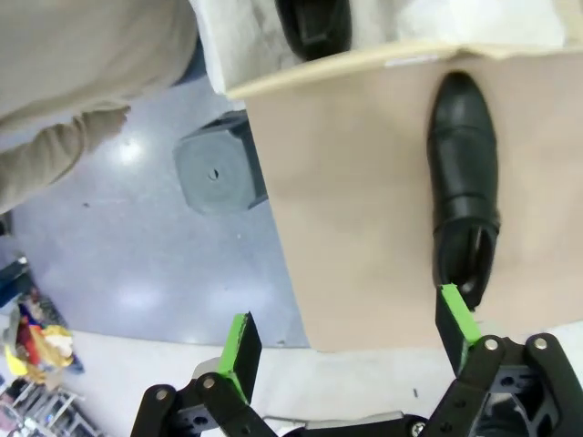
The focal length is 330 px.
Operator: How far apart, point to point, are the surface at x=281, y=396 and the surface at x=552, y=98?
Robot: 2.21 meters.
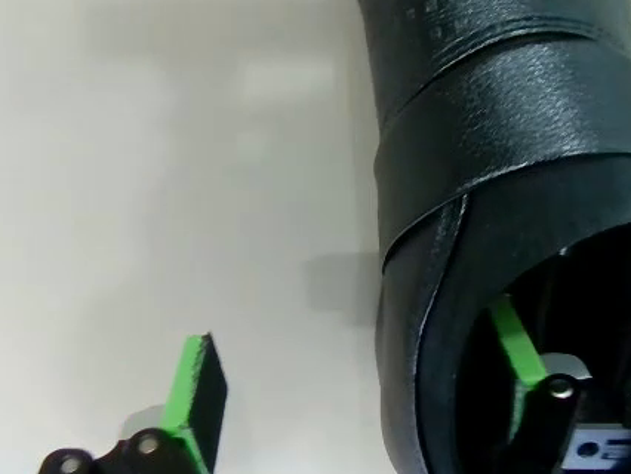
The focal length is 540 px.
Operator: How far apart, point to point, are the surface at x=8, y=292 and the surface at x=215, y=156?
Robot: 0.10 meters.
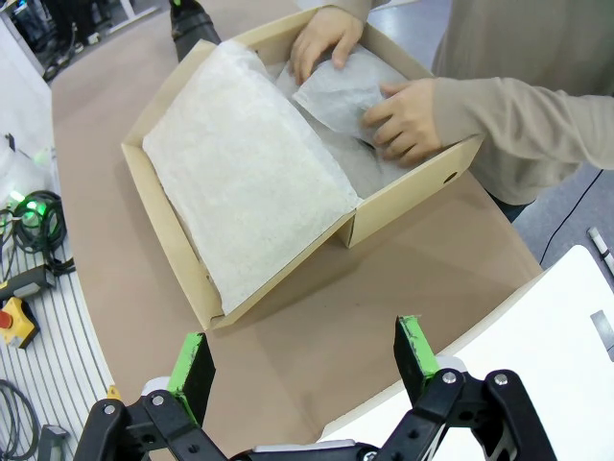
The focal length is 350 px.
Operator: How far apart, point to point, are the surface at x=190, y=233 and the surface at x=262, y=101?
Robot: 0.21 meters.
